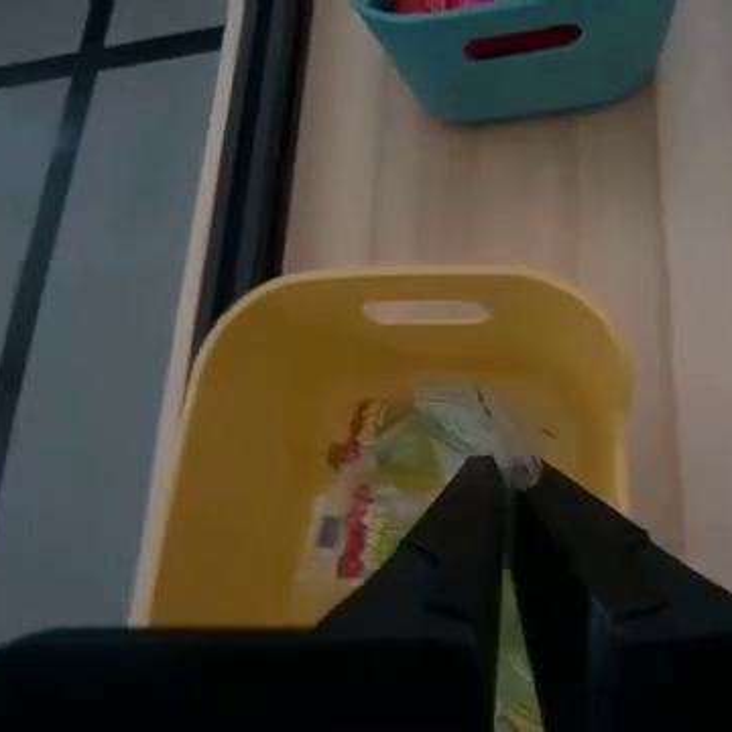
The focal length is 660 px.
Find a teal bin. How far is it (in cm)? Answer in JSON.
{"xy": [507, 59], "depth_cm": 20.0}
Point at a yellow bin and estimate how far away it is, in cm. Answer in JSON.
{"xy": [299, 354], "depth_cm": 18.1}
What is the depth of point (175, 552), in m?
0.155
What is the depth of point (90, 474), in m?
1.208
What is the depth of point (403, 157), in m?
0.235
